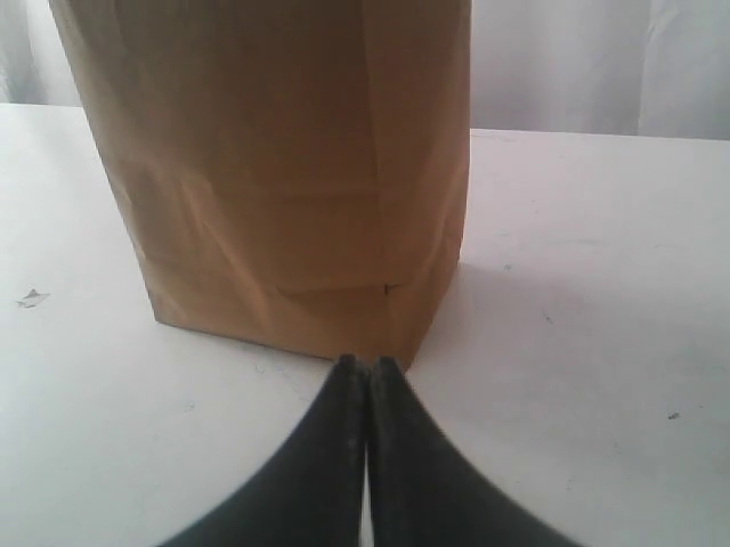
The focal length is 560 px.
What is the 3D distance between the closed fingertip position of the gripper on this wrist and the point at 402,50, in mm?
202

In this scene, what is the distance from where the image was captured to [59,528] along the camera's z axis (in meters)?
0.305

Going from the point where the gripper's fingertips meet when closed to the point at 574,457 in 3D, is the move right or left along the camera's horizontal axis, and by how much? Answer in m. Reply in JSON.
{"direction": "right", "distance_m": 0.115}

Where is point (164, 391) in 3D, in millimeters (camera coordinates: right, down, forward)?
(-136, 96, 386)

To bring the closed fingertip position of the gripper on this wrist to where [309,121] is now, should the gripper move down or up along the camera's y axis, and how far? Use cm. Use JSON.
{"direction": "up", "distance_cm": 9.9}

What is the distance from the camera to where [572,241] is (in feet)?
1.615

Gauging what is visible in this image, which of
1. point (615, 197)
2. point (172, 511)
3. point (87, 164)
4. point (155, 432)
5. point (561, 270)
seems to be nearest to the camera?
point (172, 511)

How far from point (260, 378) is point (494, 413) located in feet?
0.519

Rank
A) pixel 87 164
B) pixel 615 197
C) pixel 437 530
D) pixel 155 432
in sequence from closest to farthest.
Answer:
pixel 437 530 < pixel 155 432 < pixel 615 197 < pixel 87 164

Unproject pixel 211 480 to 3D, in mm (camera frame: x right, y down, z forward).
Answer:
(-87, 131, 323)

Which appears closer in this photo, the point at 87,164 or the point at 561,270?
the point at 561,270

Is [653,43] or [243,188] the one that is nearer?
[243,188]

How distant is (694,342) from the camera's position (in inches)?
14.69

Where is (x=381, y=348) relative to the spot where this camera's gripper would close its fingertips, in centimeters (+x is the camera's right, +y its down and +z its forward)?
(1.2, 3.2, 24.8)

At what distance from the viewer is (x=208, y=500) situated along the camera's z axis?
31.1cm

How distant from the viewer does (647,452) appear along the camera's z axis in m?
0.306

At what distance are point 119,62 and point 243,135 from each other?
80 mm

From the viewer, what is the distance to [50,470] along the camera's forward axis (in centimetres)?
33.9

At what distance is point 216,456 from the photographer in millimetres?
338

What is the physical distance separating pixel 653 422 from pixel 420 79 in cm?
23.2

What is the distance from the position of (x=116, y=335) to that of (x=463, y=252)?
0.965 feet

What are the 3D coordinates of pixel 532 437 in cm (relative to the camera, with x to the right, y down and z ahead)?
(9.6, 10.7, 32.3)

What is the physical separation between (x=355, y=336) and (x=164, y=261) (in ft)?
0.482

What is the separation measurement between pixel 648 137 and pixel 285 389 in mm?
527

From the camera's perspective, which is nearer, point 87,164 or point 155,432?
point 155,432

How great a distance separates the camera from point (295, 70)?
27.7 centimetres

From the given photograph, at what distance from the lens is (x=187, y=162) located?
33.3 cm
